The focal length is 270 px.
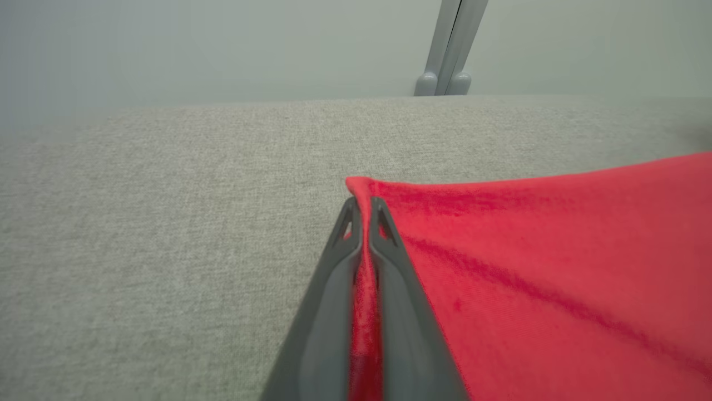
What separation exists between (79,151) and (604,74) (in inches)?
30.73

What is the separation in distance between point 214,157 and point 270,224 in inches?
2.50

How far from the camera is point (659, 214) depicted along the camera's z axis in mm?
130

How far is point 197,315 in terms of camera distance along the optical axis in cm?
10.3

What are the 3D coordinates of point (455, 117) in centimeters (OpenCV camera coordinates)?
(7.4, -5.6, 20.3)

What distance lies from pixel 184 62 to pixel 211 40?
0.210 feet

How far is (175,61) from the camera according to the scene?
0.43 meters

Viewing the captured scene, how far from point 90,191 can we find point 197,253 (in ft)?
0.26

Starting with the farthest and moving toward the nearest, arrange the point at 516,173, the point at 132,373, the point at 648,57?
the point at 648,57, the point at 516,173, the point at 132,373

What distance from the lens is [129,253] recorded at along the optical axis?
11.7cm

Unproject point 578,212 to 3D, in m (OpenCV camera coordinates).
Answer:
(0.110, 0.010, 0.132)

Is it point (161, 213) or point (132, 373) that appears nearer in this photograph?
point (132, 373)

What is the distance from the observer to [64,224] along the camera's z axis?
12.6 centimetres

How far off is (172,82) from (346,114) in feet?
1.38

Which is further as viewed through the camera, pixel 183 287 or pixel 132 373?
pixel 183 287

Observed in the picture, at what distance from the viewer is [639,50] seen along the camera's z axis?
48.1 centimetres

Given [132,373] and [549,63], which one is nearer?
[132,373]

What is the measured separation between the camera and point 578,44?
1.531 feet

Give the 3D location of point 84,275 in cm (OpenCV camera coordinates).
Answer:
(-11.5, 3.6, 11.0)

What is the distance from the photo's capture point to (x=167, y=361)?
0.302 ft

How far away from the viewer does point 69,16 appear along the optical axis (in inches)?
14.20

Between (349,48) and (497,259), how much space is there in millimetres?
428

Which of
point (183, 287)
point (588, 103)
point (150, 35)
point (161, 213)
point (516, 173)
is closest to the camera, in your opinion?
point (183, 287)
